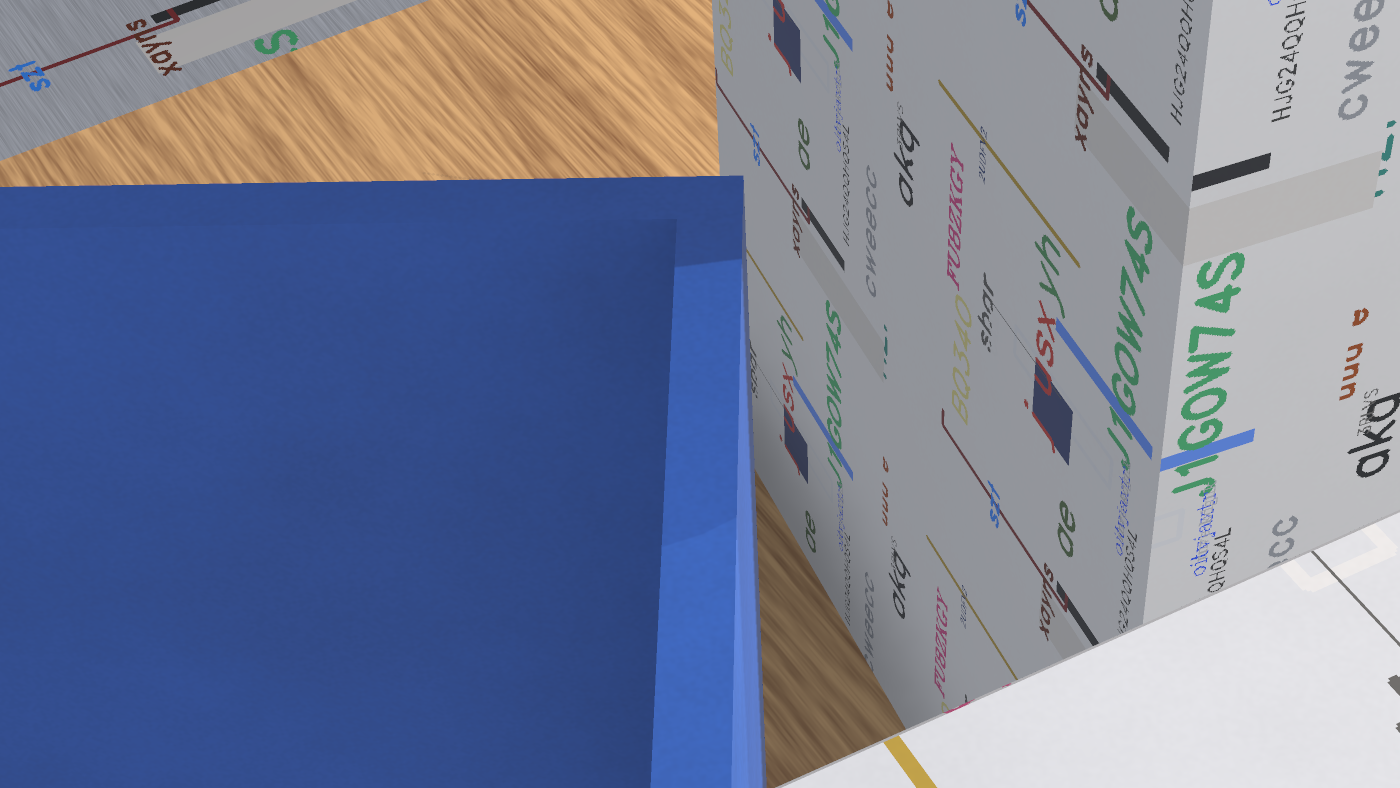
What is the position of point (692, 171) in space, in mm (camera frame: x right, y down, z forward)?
(-2, -46, 566)

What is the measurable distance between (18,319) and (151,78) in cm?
131.7

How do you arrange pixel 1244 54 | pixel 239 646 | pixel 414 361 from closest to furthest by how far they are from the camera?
pixel 1244 54, pixel 414 361, pixel 239 646

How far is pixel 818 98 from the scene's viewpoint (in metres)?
0.40

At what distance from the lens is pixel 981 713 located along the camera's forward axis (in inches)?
9.34

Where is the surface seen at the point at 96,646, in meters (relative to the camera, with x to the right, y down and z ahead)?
(-0.077, 0.032, 0.348)

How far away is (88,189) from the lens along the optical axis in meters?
0.30

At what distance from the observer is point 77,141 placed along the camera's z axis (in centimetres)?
58.1

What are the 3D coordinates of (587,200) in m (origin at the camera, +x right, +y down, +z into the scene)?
(-0.012, -0.021, 0.298)

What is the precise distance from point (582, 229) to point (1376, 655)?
0.10 meters

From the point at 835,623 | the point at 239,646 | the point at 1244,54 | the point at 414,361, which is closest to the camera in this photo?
the point at 1244,54

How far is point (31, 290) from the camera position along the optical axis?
0.30 metres

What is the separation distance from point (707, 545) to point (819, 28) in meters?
0.15

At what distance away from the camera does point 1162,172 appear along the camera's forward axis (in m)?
0.30

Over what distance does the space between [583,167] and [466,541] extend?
0.803 ft

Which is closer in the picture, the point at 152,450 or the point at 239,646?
the point at 152,450

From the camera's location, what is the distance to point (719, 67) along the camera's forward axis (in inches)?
17.65

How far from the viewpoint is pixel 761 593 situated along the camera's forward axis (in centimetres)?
48.2

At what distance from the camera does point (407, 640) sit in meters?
0.35

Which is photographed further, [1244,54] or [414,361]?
[414,361]

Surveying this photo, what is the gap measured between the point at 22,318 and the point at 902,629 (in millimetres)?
180

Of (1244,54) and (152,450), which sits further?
(152,450)

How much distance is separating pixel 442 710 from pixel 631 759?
2.6 cm
